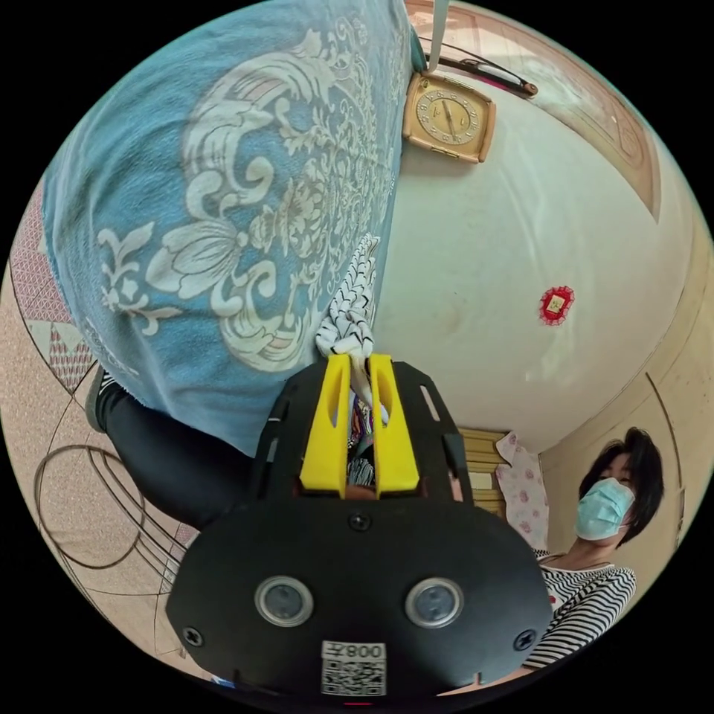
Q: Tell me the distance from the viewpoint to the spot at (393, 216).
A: approx. 110.2 cm
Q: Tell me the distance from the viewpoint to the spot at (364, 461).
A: approx. 177.3 cm
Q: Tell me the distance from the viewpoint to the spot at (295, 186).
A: approx. 12.0 cm
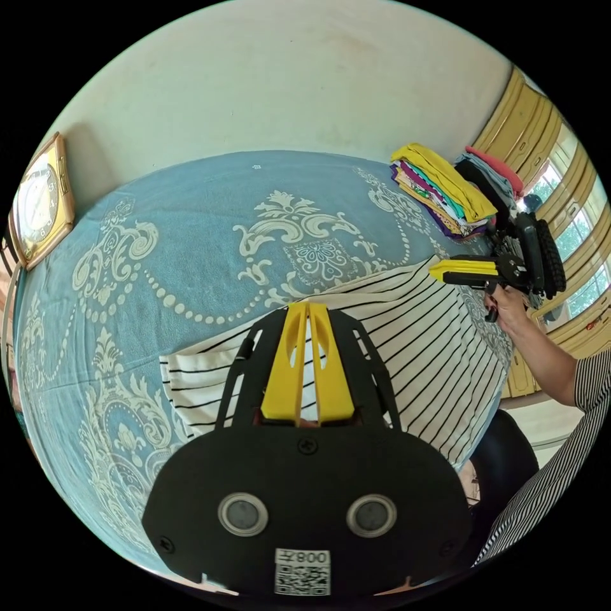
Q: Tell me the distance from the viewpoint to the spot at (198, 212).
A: approx. 37.3 cm
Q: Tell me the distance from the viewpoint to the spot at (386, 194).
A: approx. 63.6 cm
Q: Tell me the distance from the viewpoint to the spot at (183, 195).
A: approx. 38.7 cm
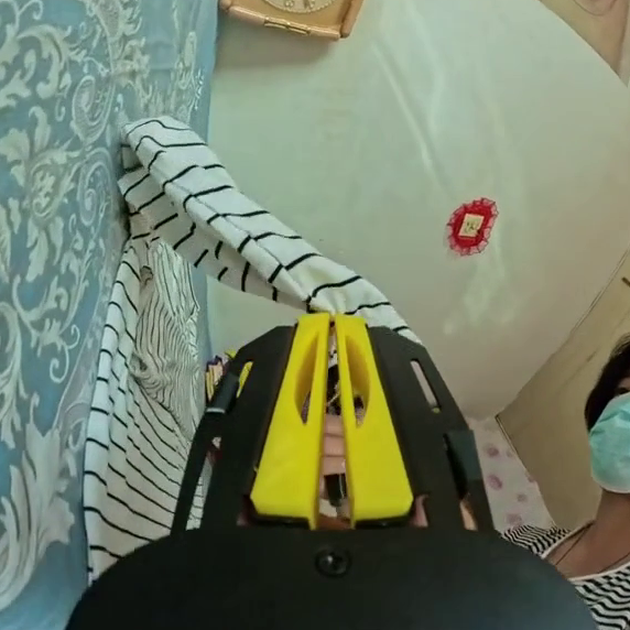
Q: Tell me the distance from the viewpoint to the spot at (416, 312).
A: approx. 202.2 cm
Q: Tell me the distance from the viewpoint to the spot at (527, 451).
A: approx. 323.1 cm
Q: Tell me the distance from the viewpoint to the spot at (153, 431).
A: approx. 47.1 cm
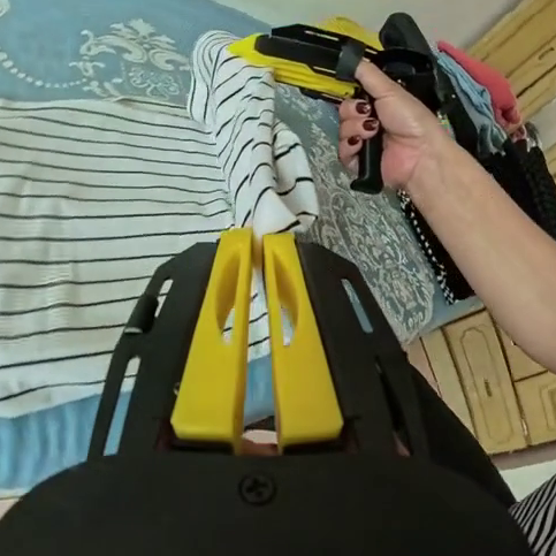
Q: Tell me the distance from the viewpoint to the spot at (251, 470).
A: approx. 5.4 cm
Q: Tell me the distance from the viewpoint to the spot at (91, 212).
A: approx. 40.3 cm
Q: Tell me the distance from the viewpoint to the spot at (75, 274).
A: approx. 36.2 cm
